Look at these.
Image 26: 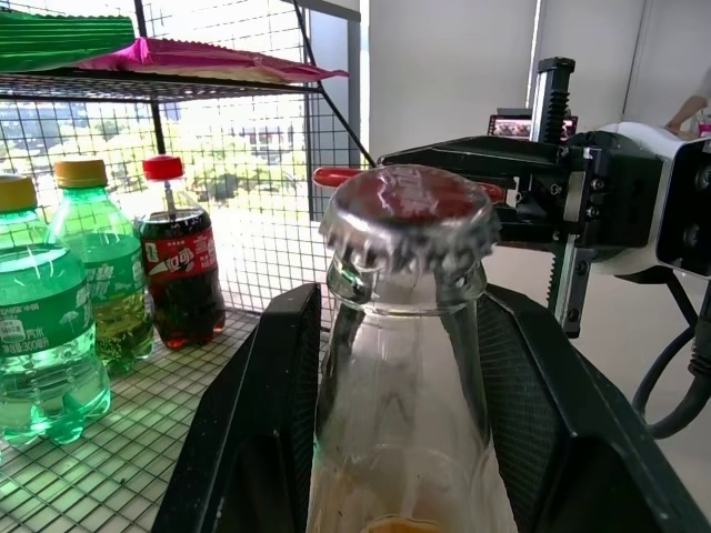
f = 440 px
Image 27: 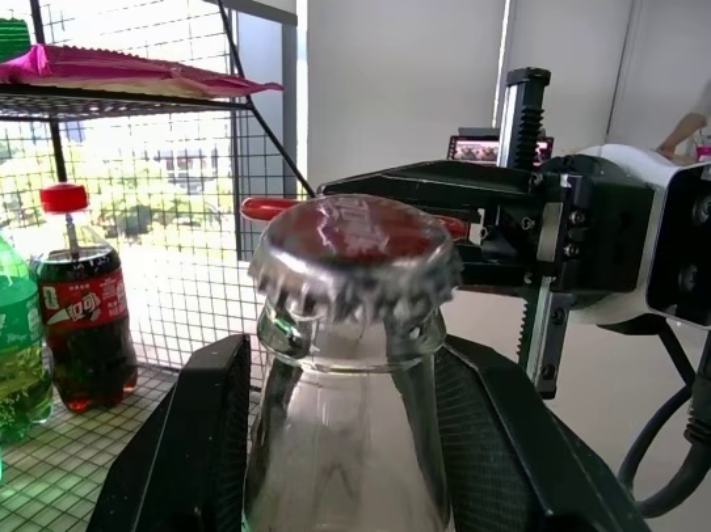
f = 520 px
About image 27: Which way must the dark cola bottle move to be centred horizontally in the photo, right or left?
right
